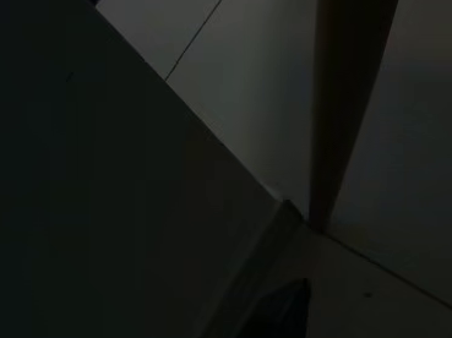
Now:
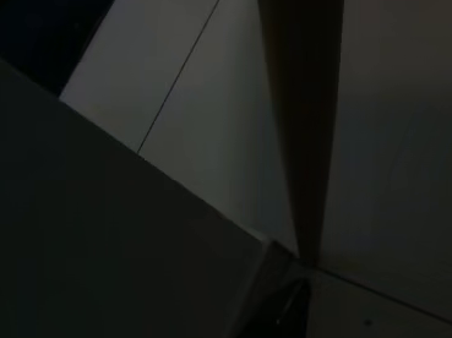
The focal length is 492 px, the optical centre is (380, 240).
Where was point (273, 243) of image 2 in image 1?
[286, 202]
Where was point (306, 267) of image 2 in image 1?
[314, 231]
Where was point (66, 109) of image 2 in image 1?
[102, 21]
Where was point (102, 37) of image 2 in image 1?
out of view
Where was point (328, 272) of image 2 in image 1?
[335, 239]
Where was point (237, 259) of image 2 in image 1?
[247, 211]
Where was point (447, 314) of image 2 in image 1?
[448, 298]
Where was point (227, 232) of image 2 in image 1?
[242, 182]
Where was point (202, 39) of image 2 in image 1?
out of view
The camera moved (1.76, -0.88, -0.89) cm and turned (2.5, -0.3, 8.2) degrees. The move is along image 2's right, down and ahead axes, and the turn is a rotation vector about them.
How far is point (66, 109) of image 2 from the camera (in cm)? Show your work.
Match in image 1: (102, 21)
Lens distortion: too large to triangulate
Depth by eye ≈ 30.0 cm
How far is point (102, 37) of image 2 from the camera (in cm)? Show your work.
Match in image 1: out of view, so can't triangulate
Depth by eye ≈ 88.4 cm
